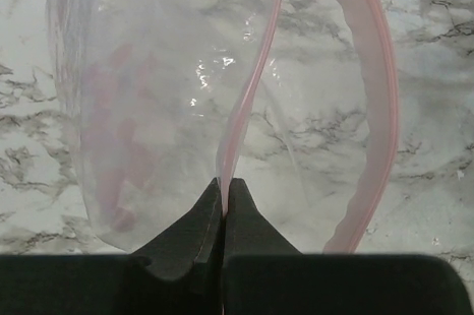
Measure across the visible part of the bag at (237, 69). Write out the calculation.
True size ≈ 32.4 cm
Opposite edges: (55, 69), (395, 69)
Apparent size = 395 − 55 = 340 px
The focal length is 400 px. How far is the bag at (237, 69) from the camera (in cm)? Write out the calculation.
Distance = focal length × true size ÷ apparent size = 400 × 32.4 ÷ 340 = 38.1 cm
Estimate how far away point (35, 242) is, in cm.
40.0
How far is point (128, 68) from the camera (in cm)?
35.3
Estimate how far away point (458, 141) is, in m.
0.36
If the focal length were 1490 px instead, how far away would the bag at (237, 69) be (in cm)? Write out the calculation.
Distance = focal length × true size ÷ apparent size = 1490 × 32.4 ÷ 340 = 142.0 cm
